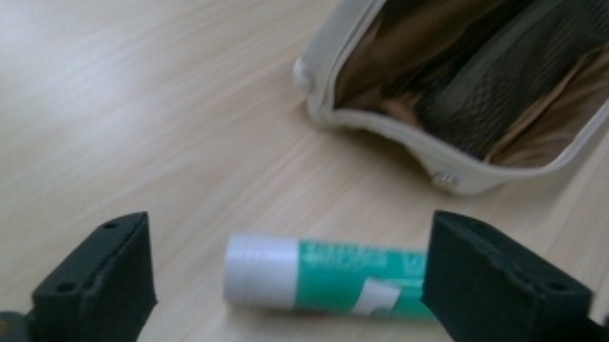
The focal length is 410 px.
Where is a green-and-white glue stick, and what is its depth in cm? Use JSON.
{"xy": [286, 273], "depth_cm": 14.3}
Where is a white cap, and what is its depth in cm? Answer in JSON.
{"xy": [262, 258], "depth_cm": 14.5}
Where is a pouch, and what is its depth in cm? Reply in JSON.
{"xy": [484, 73], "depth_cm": 17.9}
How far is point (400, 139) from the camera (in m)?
0.17
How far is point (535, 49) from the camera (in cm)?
20.4
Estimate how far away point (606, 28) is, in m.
0.24
